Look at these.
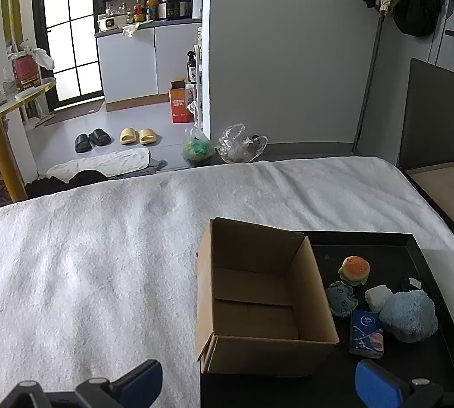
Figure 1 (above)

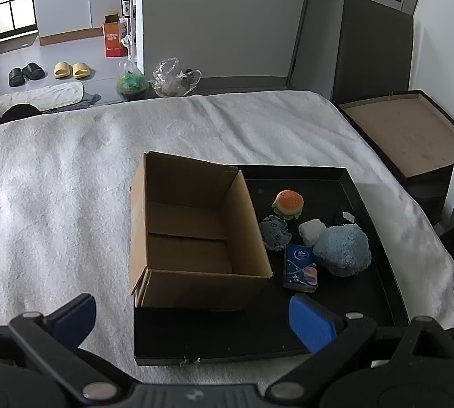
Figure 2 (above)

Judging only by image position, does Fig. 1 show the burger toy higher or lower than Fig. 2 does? lower
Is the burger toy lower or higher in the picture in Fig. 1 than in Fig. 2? lower
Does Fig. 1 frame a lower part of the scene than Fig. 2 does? no
